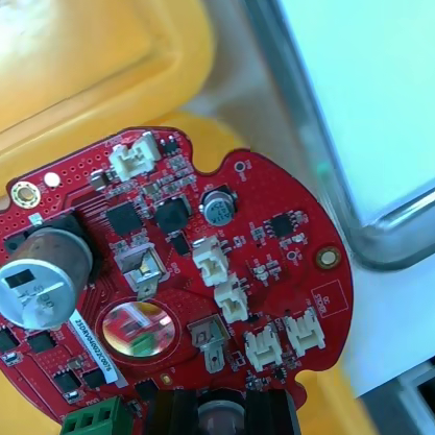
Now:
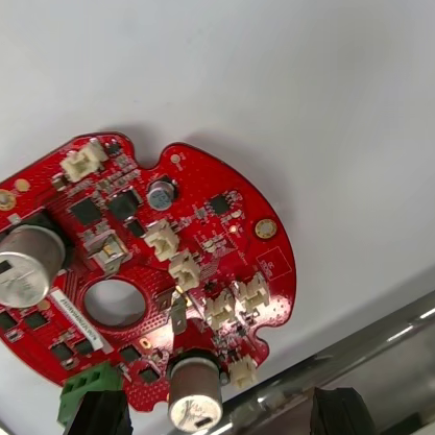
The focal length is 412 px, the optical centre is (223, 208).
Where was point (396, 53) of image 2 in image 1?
out of view
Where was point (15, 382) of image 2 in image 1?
[358, 156]
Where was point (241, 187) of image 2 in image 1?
moved
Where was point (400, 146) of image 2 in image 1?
out of view
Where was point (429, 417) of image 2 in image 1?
out of view
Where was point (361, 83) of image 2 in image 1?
out of view
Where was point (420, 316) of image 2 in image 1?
out of view
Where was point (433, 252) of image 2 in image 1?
out of view
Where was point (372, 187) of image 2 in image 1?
out of view
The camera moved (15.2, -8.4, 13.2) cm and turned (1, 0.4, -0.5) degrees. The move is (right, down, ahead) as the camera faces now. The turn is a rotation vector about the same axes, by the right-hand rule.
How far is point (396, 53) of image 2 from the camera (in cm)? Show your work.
Same point in image 1: out of view, so can't triangulate
Depth: about 11.8 cm
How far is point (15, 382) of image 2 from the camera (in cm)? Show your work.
Same point in image 1: (358, 156)
Lens distortion: small
Without the rotation = (358, 156) rotated by (-1, -0.4, 0.5) degrees = (355, 165)
Disparity in x = 355 - 15 = 340 px
Pixels from centre = 355 - 223 = 132 px
Depth = (focal length * move right - pixels from centre * move ahead) / disparity = (412 * 15.2 - 132 * 13.2) / 340 = (6262.4 - 1742.4) / 340 = 4520 / 340 = 13.3 cm
